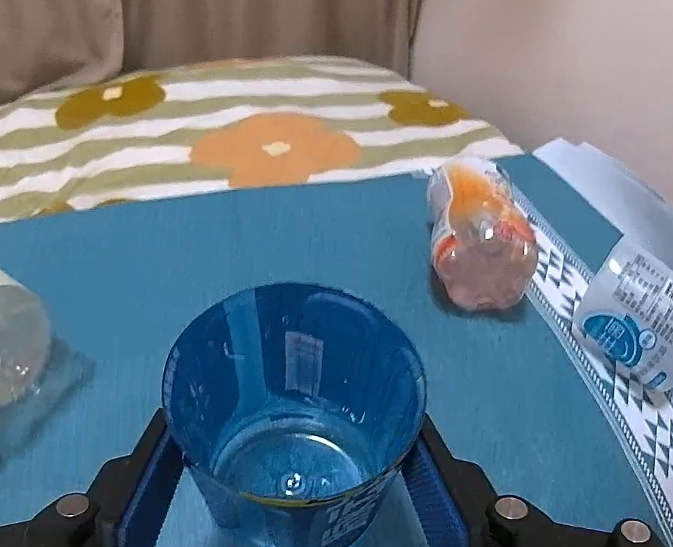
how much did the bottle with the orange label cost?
Can't tell from a photo.
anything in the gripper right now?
Yes, a see-through blue cup is between its jaws.
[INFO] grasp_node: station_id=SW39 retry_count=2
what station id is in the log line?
SW39
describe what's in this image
A wrist-camera view of a gripper around a clear blue cup, over a teal cloth with a few containers lying on it and a flower-patterned striped fabric behind.
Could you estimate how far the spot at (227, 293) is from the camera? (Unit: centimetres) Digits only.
24.7
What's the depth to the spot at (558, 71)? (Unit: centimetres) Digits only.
81.8
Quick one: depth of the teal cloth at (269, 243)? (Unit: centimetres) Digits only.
28.5
